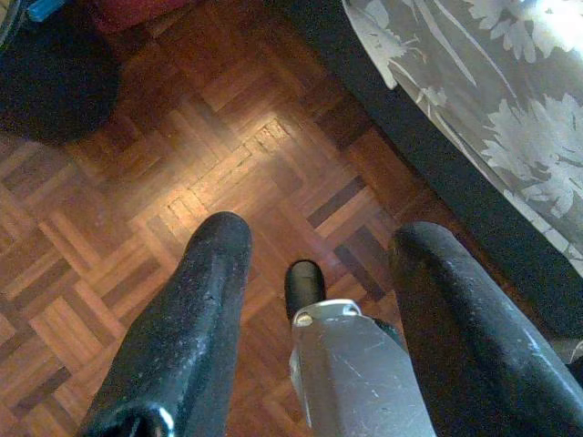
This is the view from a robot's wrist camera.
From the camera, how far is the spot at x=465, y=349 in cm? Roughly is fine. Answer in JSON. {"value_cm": 6}
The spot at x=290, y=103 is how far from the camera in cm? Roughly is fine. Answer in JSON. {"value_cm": 67}
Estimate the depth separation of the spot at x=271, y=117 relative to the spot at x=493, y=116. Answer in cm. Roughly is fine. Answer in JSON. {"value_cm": 31}
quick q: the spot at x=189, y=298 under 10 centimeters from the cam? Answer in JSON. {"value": true}
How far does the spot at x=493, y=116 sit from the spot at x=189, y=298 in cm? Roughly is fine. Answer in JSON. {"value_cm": 39}
